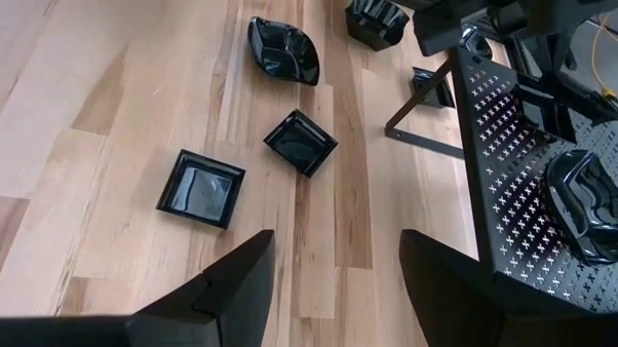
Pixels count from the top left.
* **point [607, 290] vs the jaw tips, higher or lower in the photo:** lower
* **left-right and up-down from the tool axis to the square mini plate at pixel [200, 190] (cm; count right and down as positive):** [-11, 5]
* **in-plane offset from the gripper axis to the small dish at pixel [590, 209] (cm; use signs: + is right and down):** [20, 5]
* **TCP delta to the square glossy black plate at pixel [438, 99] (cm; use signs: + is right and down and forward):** [17, 0, 40]
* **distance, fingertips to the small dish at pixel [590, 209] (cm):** 24
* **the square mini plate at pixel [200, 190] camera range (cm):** 30
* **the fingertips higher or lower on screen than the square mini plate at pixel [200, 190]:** lower
